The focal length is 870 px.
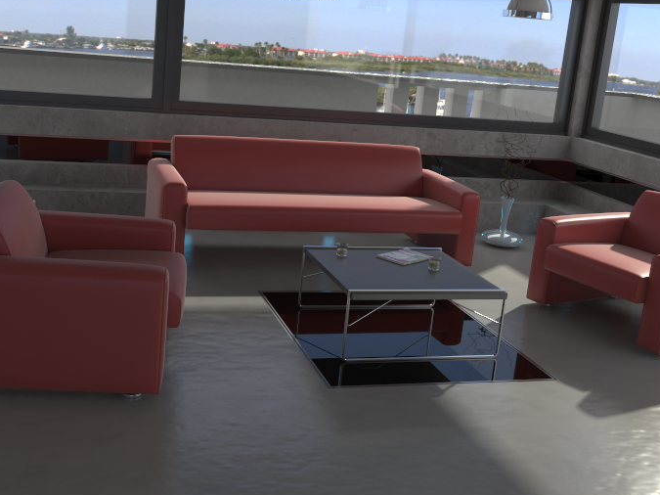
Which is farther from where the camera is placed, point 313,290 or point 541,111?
point 541,111

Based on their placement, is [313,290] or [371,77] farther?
[371,77]

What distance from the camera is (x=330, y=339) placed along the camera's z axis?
213 inches

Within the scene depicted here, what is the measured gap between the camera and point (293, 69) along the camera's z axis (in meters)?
8.16

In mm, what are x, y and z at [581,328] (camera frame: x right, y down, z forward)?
(1742, 557, 6128)

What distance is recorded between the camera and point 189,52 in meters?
7.81

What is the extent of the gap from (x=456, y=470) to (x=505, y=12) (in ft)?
13.4

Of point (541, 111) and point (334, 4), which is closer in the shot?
point (334, 4)

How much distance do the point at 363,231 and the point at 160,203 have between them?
5.20 feet

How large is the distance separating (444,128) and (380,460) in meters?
5.27

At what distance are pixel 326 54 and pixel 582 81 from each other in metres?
2.74

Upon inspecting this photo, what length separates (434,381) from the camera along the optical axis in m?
4.96

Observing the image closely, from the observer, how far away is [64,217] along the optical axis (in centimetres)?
500

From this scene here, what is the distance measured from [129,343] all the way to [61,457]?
2.21 feet

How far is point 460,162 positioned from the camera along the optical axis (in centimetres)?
880

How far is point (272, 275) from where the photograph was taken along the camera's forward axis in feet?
21.6

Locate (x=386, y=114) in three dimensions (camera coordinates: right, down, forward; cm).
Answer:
(56, -130, 852)

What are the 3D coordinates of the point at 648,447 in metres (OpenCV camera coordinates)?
(1.58, 0.99, 4.42)

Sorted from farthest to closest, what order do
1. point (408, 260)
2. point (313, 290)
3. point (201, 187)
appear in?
point (201, 187) → point (313, 290) → point (408, 260)

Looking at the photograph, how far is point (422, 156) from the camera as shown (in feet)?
28.4

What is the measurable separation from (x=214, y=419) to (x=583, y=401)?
6.80 feet

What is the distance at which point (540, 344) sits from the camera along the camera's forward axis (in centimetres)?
571

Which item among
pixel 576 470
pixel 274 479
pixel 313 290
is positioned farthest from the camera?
pixel 313 290
